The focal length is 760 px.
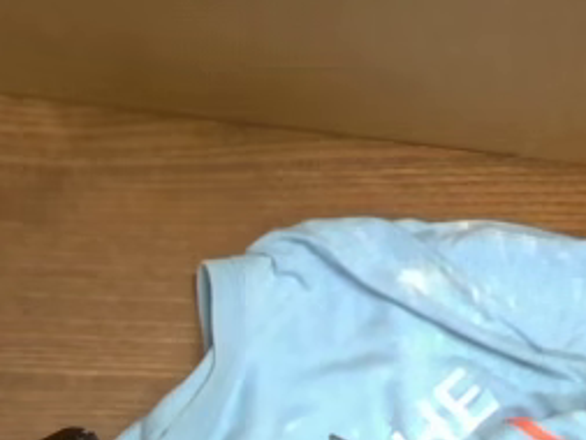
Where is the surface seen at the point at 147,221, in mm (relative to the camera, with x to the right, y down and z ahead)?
(-79, 0, 459)

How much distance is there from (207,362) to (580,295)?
0.230m

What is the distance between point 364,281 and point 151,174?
14.0cm

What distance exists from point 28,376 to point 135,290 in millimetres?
65

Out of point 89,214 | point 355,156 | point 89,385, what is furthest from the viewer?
point 355,156

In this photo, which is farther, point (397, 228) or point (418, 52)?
point (397, 228)

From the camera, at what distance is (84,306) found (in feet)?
1.417

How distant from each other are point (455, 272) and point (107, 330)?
0.195 metres

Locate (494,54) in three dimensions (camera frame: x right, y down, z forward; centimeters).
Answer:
(11.2, -9.3, 40.9)

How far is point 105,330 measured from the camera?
0.427 meters

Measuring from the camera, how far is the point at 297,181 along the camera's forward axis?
1.586 feet

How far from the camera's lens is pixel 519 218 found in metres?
0.489

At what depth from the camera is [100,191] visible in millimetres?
465

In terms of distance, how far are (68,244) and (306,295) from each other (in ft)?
0.429

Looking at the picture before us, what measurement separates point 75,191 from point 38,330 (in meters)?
0.083

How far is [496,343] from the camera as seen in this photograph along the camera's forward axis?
1.434ft

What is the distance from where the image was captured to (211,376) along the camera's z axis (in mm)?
417

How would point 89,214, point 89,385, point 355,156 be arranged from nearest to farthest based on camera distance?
1. point 89,385
2. point 89,214
3. point 355,156

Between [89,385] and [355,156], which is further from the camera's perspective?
[355,156]

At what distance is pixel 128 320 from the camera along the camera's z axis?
43.1 cm

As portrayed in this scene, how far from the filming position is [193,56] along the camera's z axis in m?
0.434

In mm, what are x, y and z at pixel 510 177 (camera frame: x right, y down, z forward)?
(150, -30, 504)

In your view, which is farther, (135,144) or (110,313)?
(135,144)
